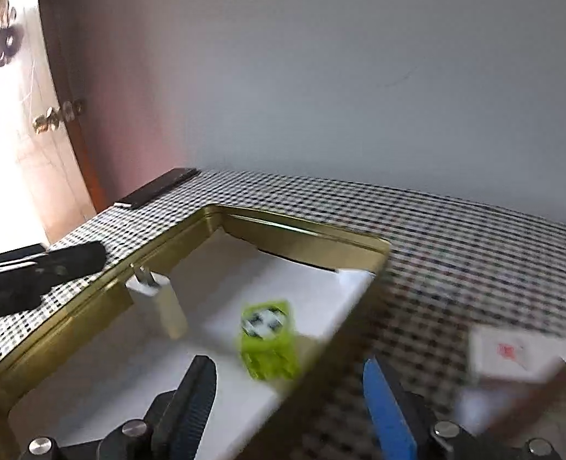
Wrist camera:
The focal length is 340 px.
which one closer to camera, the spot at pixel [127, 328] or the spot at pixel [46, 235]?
The closer one is the spot at pixel [127, 328].

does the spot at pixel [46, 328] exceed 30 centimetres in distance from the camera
no

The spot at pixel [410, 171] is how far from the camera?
It's 43.0 centimetres away.

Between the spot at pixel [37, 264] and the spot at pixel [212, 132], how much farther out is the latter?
The spot at pixel [212, 132] sits 48.1 centimetres further back.

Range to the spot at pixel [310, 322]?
Somewhere near 23.2 centimetres.

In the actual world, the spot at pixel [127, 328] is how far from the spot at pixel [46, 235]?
127.4 centimetres or so.

